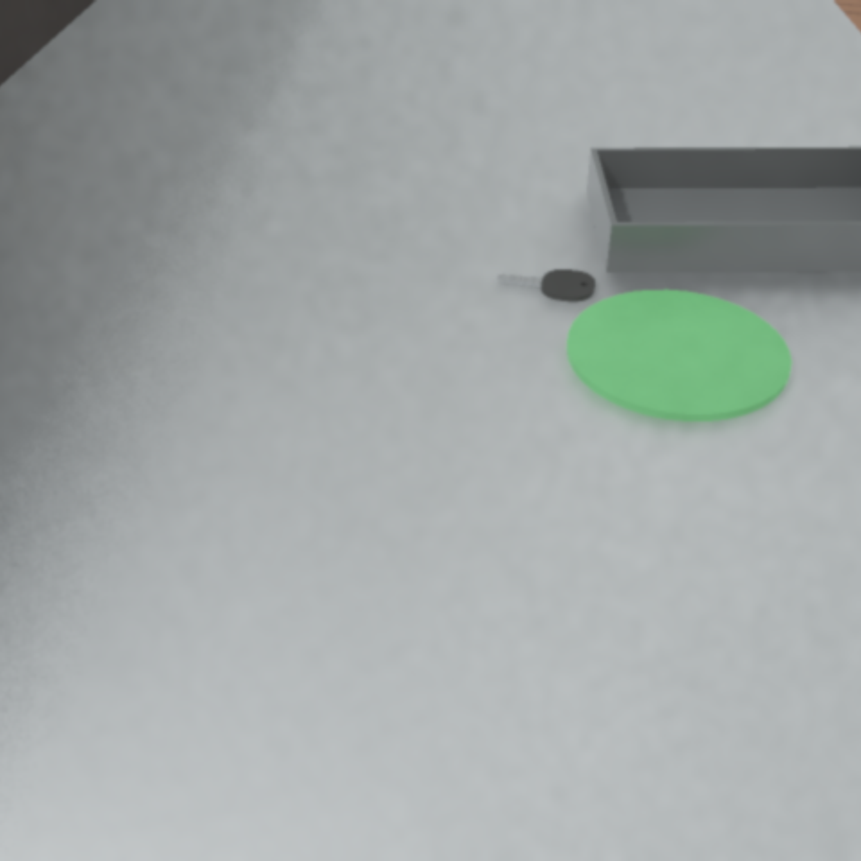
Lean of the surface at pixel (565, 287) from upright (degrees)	88°
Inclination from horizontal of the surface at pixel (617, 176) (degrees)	90°
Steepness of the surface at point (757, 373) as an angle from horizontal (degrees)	0°
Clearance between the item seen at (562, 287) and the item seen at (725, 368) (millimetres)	9 millimeters
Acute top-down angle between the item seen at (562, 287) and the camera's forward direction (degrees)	76°
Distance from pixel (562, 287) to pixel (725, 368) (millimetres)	99 millimeters
